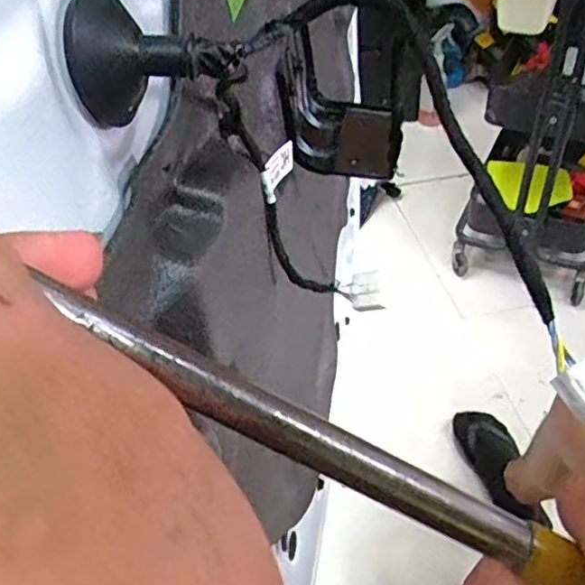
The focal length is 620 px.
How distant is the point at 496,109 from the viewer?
1.337 m

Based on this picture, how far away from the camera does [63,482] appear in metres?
0.065

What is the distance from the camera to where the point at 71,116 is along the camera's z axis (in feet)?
0.663

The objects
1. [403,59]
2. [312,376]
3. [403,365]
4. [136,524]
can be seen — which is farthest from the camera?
[403,59]

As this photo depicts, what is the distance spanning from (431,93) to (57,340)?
2.436 m

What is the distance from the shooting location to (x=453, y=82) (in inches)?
92.57

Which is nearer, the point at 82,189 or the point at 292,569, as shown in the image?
the point at 82,189

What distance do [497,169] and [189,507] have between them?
1.727 m

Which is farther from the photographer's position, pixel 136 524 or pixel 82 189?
pixel 82 189

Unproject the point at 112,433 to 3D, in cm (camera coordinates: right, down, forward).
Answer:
(-2.0, 1.6, 7.1)

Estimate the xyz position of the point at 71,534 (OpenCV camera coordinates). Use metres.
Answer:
(-0.022, 0.025, 0.063)

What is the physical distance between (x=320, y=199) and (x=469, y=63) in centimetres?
216.8

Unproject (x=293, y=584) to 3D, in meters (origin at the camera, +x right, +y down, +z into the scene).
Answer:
(0.001, 0.258, 0.536)

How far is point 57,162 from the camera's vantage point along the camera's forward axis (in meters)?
0.190

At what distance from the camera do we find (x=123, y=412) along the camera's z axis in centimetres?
7.3

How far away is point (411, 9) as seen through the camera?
2.070 metres

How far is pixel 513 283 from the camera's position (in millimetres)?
1555

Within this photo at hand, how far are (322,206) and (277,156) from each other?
0.841 ft

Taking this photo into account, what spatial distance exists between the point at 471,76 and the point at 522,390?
164.1 cm

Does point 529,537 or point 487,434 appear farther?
point 487,434

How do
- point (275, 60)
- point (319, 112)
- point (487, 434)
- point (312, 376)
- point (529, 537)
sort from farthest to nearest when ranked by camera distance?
point (487, 434), point (312, 376), point (319, 112), point (275, 60), point (529, 537)

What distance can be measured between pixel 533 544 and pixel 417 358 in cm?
131.9

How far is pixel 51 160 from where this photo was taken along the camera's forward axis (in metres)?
0.187
